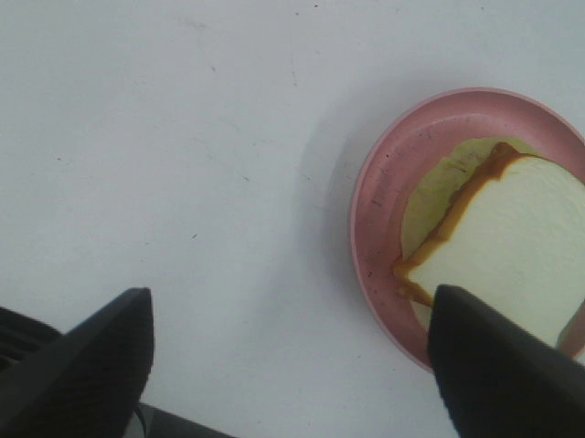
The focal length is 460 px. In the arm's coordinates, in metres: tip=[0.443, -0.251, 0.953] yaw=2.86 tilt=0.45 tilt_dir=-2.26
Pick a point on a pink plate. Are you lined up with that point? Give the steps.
Pink plate: pixel (455, 116)
Going straight down, the gripper lands at: (230, 259)
Offset right in the picture ≈ 0.167 m
Offset up in the picture ≈ 0.107 m
Picture right, in the arm's axes = (cos(yaw), sin(yaw)) = (cos(2.86), sin(2.86)) = (-0.961, 0.278)
Picture up, in the arm's axes = (-sin(yaw), cos(yaw)) = (-0.278, -0.961)
Move = offset right × picture right + offset up × picture up = 0.167 × (-0.961, 0.278) + 0.107 × (-0.278, -0.961) = (-0.190, -0.056) m
Goal = tip + move = (0.443, -0.251) + (-0.190, -0.056) = (0.253, -0.307) m
Distance to move = √((-0.190)² + (-0.056)²) = 0.198 m
Lined up (within 0.02 m)? 0.198 ≥ 0.02, so no
